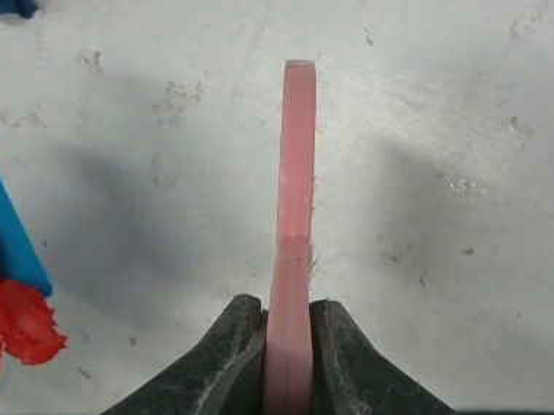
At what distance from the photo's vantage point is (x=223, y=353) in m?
0.103

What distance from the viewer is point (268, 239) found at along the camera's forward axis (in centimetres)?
38.6

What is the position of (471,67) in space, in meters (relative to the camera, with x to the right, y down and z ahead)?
(0.107, -0.077, 0.347)

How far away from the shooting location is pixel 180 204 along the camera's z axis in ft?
1.331

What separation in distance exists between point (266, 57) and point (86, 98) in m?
0.129

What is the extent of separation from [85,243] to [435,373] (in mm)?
242

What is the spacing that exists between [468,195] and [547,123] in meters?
0.056

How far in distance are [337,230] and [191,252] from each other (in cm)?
9.6

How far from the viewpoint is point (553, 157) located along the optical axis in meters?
0.331

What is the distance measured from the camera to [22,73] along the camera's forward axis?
450 millimetres

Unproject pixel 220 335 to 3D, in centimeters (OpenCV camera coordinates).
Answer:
(-1.0, 2.3, 11.1)

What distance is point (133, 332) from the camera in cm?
41.5

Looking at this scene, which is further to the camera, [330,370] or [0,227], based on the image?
[0,227]

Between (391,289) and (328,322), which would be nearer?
(328,322)

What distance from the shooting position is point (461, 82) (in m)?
0.348

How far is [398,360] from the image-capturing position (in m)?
0.356

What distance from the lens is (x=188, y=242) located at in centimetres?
40.3

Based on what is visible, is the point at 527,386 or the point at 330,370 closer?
the point at 330,370

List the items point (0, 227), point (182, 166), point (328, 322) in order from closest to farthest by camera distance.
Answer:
point (328, 322) → point (0, 227) → point (182, 166)

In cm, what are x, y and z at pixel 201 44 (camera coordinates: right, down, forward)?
(-4.7, -10.2, 40.3)

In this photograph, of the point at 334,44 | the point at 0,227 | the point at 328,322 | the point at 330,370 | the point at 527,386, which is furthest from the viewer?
the point at 334,44

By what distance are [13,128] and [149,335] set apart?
0.578 ft

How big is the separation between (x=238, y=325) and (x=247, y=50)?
0.980ft
